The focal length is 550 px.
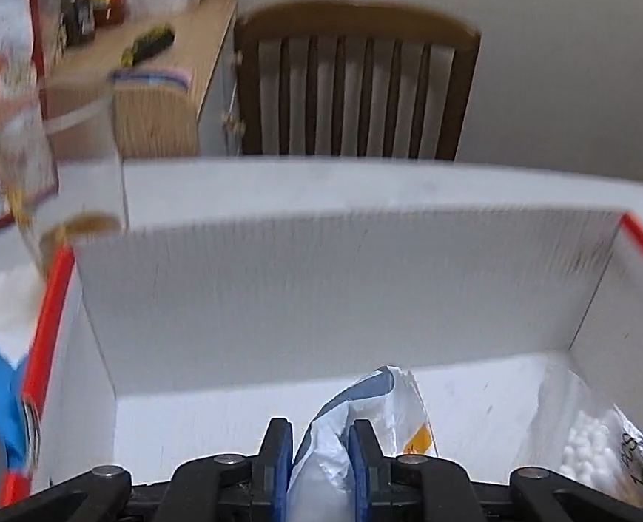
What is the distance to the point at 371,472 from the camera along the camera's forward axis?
106 millimetres

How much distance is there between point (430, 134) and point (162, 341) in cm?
94.0

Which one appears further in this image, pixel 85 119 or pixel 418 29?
pixel 418 29

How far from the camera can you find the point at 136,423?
0.898 feet

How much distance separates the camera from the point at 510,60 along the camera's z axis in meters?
1.08

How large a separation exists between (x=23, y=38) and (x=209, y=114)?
26.6 cm

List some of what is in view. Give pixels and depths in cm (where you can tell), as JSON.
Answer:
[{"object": "crumpled white-and-blue plastic packet", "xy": [376, 398]}, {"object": "swab bag", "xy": [591, 450]}, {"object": "wooden chair", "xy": [358, 21], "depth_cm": 94.7}, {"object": "clear glass", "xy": [66, 162]}]

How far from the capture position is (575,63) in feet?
3.57

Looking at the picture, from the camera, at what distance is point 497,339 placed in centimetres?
30.7

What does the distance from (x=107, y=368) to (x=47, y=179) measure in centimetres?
10.2

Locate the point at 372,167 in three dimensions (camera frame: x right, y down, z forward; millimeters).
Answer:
(46, -85, 494)

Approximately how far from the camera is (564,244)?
27.0cm

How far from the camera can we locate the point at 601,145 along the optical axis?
121.5 centimetres

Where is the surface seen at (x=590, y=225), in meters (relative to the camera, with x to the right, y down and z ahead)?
(0.140, -0.020, 0.264)

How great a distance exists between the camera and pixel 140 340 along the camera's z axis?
26.2 centimetres

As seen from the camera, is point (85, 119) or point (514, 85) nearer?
point (85, 119)

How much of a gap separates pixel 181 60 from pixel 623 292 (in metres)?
0.58

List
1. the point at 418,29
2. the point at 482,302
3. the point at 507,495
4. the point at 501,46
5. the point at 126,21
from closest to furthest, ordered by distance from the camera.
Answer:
the point at 507,495 → the point at 482,302 → the point at 126,21 → the point at 418,29 → the point at 501,46
